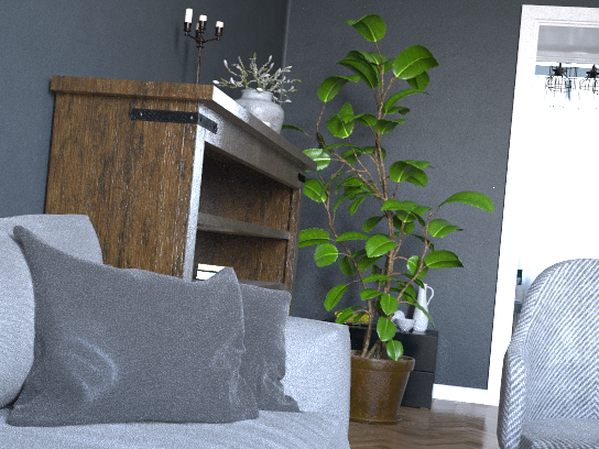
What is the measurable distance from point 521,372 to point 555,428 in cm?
16

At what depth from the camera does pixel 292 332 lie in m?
2.26

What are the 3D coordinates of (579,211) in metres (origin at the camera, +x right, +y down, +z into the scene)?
(2.83, -0.13, 9.95)

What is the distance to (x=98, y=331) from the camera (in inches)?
66.1

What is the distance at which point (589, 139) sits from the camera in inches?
391

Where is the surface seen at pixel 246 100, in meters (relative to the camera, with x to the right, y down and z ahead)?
(-0.22, -0.50, 3.96)

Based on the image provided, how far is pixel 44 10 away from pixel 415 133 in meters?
3.39

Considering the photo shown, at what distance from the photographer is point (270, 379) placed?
2104 mm

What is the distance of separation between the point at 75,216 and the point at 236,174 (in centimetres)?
219

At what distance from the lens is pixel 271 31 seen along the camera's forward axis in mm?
5471

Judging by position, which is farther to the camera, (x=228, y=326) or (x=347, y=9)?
(x=347, y=9)

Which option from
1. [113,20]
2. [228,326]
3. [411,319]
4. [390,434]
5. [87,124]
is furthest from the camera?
[411,319]

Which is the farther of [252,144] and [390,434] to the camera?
[390,434]

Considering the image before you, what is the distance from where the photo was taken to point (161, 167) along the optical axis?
2.60 metres

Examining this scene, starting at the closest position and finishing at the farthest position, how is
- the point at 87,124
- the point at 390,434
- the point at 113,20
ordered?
1. the point at 87,124
2. the point at 113,20
3. the point at 390,434

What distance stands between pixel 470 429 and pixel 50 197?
8.76 ft

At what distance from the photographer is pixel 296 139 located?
581cm

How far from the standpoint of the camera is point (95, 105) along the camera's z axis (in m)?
2.64

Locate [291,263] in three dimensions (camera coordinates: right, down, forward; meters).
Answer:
(-0.04, 0.17, 4.31)

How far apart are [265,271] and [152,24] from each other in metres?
1.35

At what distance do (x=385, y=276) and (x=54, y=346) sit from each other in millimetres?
2899

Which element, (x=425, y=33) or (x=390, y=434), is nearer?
(x=390, y=434)

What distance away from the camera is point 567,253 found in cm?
991
